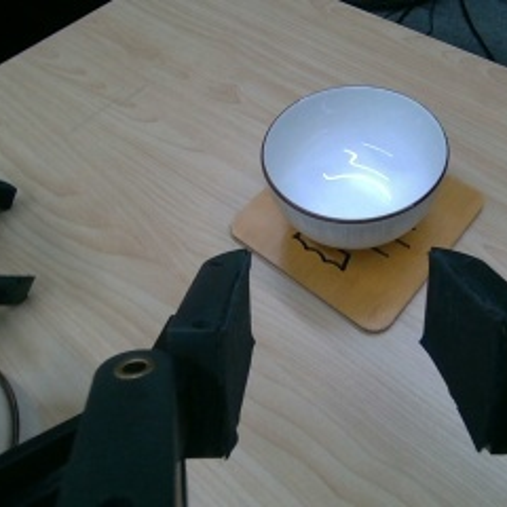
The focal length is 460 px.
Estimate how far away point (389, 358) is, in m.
0.284
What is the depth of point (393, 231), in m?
0.273
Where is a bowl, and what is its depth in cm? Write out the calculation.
Pixel: (355, 142)
Opposite edges: (263, 167), (444, 167)
Apparent size = 444 - 263 = 181 px
Actual size ~ 11.2 cm
Distance = focal length * actual size / apparent size = 460 * 11.2 / 181 = 28.5 cm
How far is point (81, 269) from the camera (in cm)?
33.5
